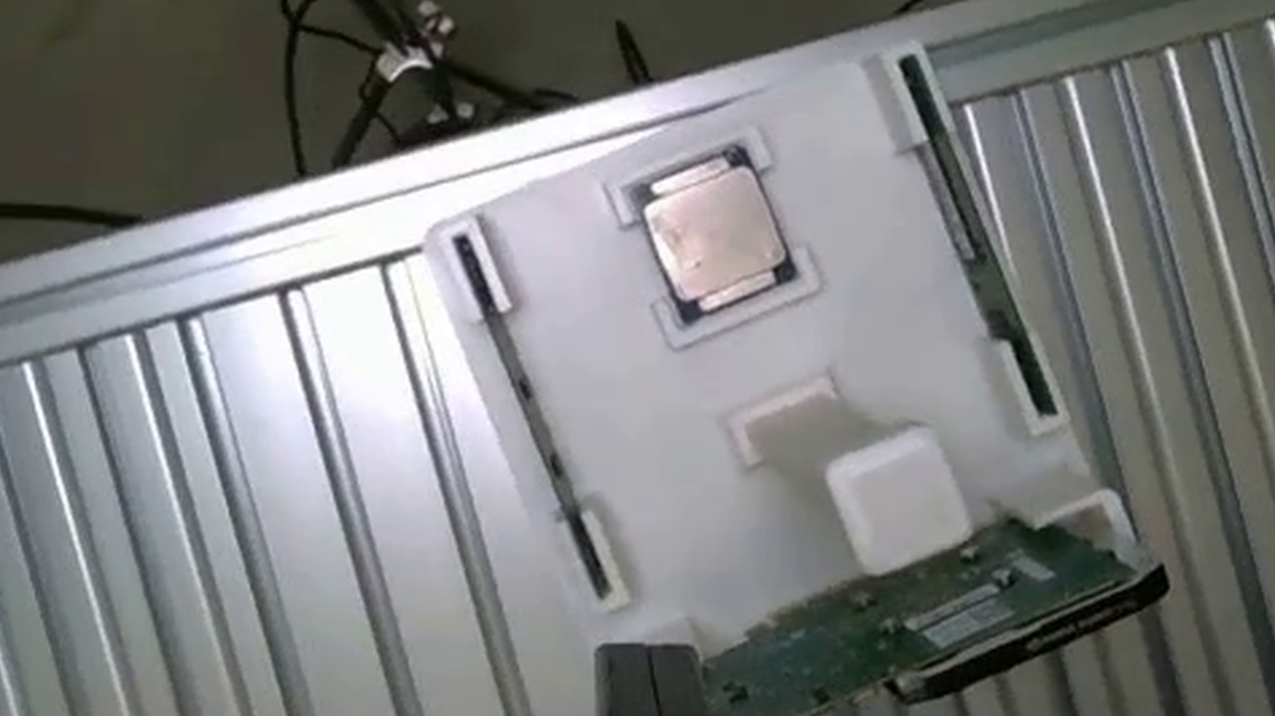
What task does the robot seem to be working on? It seems to be placing or removing computer parts in a fitted holder.
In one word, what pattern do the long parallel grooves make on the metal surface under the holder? Stripes
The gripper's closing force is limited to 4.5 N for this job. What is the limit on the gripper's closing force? 4.5 N
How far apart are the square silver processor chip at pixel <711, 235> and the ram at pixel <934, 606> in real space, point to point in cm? 14.3cm
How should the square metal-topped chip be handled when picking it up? Hold it gently by its edges and avoid touching the contacts underneath.
